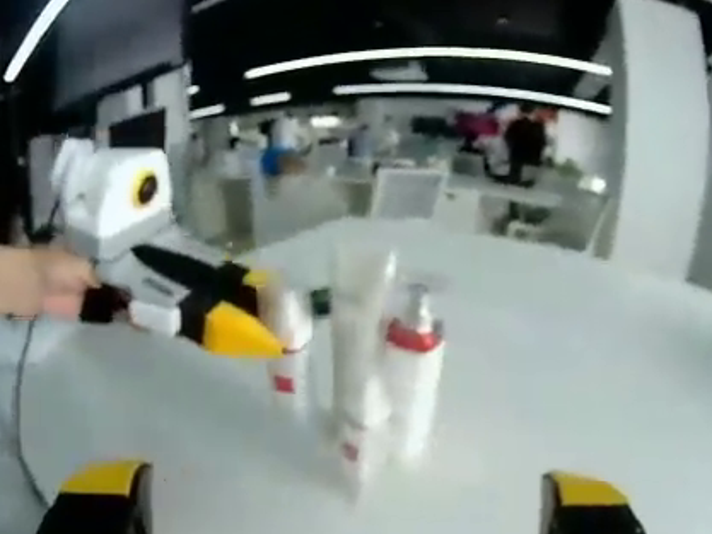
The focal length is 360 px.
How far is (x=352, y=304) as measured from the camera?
0.28 m

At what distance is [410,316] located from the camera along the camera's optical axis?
25.0 cm

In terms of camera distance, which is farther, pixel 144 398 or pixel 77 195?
pixel 144 398

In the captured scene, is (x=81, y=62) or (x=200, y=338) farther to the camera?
(x=81, y=62)

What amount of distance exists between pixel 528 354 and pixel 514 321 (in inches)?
3.94

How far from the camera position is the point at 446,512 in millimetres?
229

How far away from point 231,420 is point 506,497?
272mm

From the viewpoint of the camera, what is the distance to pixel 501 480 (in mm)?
257

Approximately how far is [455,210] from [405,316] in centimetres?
226.2

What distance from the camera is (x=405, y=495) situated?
248 mm

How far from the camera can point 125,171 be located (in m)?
0.18

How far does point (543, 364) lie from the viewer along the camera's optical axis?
42.8 cm

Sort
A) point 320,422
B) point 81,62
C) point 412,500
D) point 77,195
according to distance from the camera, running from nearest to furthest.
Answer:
point 77,195
point 412,500
point 320,422
point 81,62

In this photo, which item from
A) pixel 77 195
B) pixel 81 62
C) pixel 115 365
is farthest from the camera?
pixel 81 62

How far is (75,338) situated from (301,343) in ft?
1.62

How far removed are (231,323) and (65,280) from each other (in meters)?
0.14

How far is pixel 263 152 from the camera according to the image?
3.13m

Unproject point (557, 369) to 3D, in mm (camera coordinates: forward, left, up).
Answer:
(415, -270, -128)

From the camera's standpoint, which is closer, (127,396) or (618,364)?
(127,396)

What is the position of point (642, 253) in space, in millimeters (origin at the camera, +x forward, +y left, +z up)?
(2116, -2176, 177)

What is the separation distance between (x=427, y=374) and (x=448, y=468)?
10.3cm

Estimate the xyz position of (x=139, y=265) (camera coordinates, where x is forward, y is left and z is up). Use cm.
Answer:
(21.2, 14.5, 0.5)

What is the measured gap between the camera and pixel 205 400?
1.159ft
